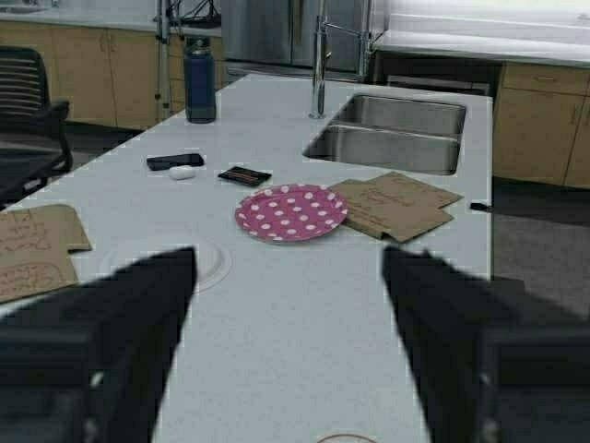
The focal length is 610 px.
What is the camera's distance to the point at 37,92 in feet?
6.892

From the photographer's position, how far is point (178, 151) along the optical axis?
4.837 feet

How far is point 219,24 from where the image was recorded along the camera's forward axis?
3569 millimetres

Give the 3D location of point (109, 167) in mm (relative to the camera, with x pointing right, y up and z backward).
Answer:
(-419, 163, -1366)

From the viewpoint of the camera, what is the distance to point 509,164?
3375 mm

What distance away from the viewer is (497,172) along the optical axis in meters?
3.399

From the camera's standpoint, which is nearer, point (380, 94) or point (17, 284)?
point (17, 284)

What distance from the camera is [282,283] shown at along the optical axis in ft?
3.131

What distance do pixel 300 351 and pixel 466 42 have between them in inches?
115.11

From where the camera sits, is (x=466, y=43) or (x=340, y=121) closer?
(x=340, y=121)

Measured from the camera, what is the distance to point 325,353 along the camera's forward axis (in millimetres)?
805

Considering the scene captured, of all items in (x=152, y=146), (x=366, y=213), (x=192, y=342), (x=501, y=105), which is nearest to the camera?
(x=192, y=342)

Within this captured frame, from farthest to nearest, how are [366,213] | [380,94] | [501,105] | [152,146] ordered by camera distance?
[501,105] → [380,94] → [152,146] → [366,213]

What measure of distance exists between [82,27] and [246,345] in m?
3.319

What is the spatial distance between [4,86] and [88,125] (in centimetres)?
185.2

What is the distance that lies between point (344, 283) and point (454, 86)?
2.582m

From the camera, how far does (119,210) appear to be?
1.170 metres

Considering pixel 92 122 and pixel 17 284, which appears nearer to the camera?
pixel 17 284

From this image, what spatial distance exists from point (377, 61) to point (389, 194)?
7.344ft

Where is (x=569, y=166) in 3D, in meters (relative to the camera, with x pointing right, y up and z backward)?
(1.468, 0.400, -3.299)

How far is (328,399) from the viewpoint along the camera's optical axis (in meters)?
0.727

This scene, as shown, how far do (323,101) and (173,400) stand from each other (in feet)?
3.948

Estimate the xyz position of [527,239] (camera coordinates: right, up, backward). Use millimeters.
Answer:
(1099, 6, -2913)
